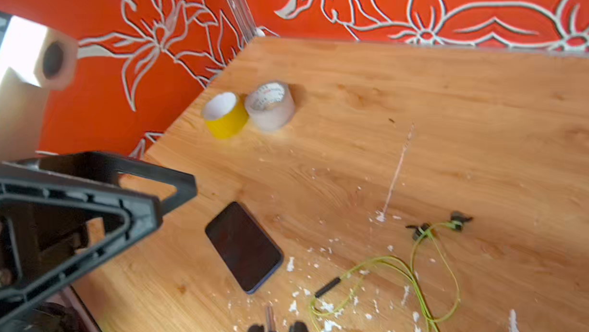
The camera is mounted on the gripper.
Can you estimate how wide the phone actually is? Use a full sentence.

The real-world width of the phone is close to 7.2 cm.

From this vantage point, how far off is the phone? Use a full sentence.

The phone has a depth from the camera of 48.0 cm.

